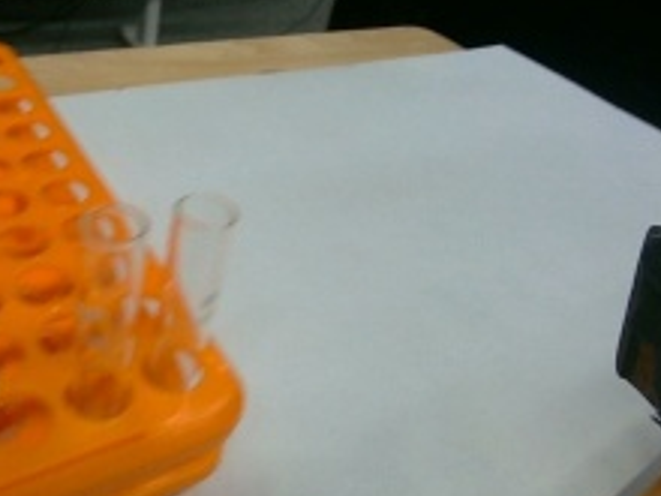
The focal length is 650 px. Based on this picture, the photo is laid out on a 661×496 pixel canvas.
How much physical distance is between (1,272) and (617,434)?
246 mm

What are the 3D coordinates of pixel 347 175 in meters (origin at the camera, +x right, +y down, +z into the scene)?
(0.009, -0.042, 0.387)

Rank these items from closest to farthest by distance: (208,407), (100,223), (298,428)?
(100,223)
(208,407)
(298,428)

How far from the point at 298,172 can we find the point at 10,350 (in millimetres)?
226

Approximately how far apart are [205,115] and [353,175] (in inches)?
3.92

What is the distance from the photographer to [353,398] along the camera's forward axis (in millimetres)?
259

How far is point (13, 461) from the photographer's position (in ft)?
0.493

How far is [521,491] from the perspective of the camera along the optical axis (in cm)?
24.9

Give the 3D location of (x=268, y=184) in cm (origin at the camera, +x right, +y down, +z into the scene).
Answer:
(-3.5, -3.5, 35.8)

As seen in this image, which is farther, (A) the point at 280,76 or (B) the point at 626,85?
(B) the point at 626,85

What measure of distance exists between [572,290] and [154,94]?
26.8 cm

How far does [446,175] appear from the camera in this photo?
417 millimetres

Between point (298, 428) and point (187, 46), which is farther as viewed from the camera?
point (187, 46)

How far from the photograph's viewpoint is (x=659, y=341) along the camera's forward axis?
8.3 centimetres

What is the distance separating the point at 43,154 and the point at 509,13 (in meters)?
1.104

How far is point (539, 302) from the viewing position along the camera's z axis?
341 millimetres

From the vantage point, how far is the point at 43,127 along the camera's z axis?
26.3cm

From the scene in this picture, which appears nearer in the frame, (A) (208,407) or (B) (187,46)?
(A) (208,407)

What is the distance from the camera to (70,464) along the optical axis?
15.6cm

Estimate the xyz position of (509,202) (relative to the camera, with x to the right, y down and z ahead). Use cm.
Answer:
(10.6, -2.8, 41.3)

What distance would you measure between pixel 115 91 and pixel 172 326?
0.267 meters

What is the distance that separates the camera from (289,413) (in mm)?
245

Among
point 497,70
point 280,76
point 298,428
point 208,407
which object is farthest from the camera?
point 497,70
